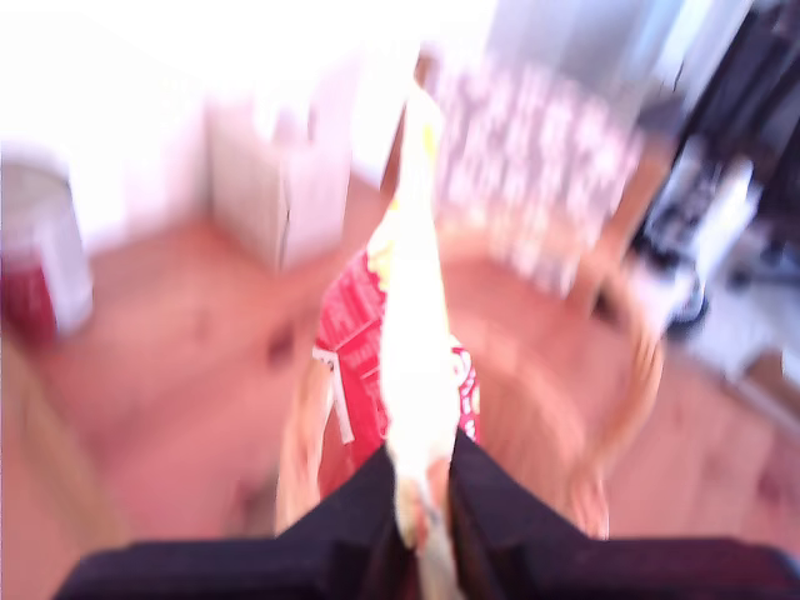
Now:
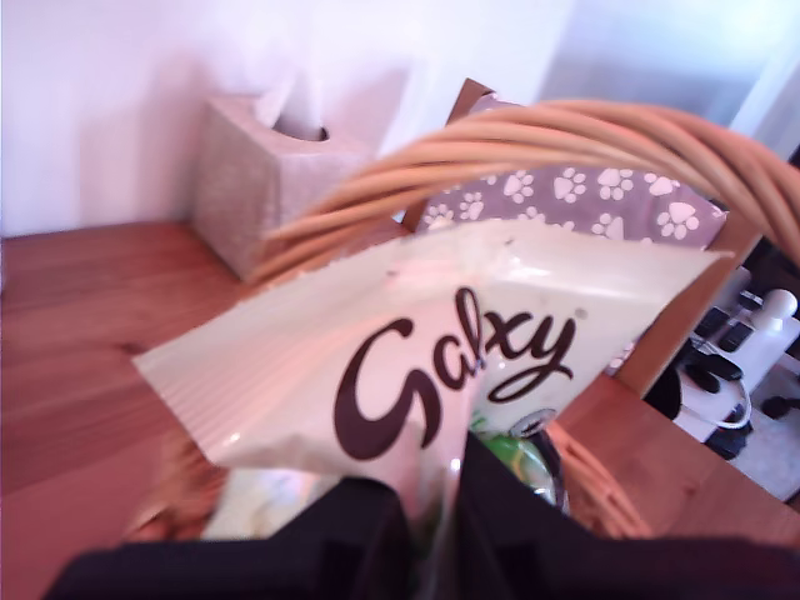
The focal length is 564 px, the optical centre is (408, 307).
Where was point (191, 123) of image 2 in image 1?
[200, 140]
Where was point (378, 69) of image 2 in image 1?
[343, 59]
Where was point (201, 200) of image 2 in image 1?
[218, 203]
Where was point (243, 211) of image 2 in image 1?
[257, 212]
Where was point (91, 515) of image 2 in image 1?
[213, 454]
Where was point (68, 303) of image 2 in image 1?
[142, 307]
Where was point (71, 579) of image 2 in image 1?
on the gripper
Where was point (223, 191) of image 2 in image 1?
[237, 196]
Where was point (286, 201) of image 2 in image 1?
[292, 202]
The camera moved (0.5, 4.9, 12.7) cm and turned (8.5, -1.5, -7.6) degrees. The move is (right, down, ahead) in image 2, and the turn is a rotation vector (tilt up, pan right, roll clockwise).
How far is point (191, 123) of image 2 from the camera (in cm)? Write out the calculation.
Match in image 1: (200, 140)
Lens distortion: small
With the camera's turn undone = (200, 140) rotated by (-8.5, 1.5, 7.6) degrees = (241, 205)
Disparity in y = 205 - 123 = 82 px
Pixels from centre = 205 - 307 = -102 px
Depth = (focal length × move down - pixels from centre × move ahead) / disparity = (564 × 4.9 - (-102) × 12.7) / 82 = (2763.6 - (-1295.4)) / 82 = 4059 / 82 = 49.5 cm
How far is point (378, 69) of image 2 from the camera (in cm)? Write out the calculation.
Match in image 1: (343, 59)
Lens distortion: small
With the camera's turn undone = (343, 59) rotated by (-8.5, 1.5, 7.6) degrees = (387, 149)
Disparity in y = 149 - 69 = 80 px
Pixels from centre = 149 - 307 = -158 px
Depth = (focal length × move down - pixels from centre × move ahead) / disparity = (564 × 4.9 - (-158) × 12.7) / 80 = (2763.6 - (-2006.6)) / 80 = 4770.2 / 80 = 59.6 cm
